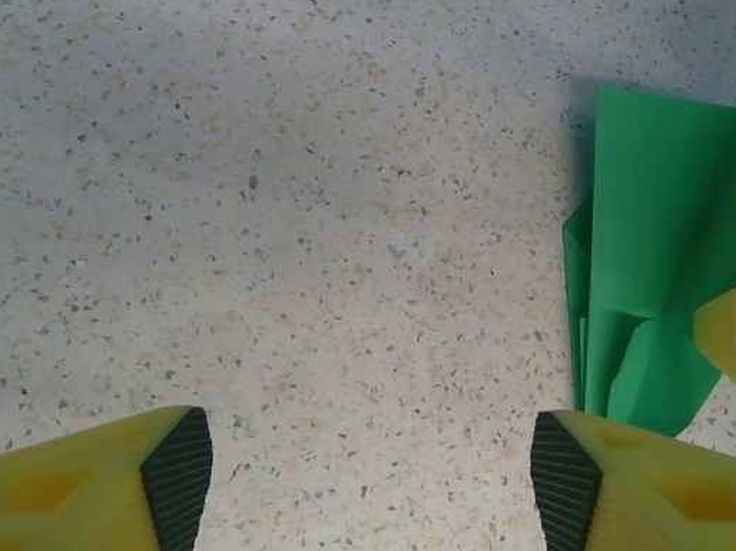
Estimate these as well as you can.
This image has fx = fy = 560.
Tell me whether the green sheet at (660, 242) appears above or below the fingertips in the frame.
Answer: Above.
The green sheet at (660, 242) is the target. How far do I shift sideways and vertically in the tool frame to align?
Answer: Right 5.2 in, then down 1.8 in.
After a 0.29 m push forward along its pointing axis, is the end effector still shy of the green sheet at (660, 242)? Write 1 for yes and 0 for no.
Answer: 0
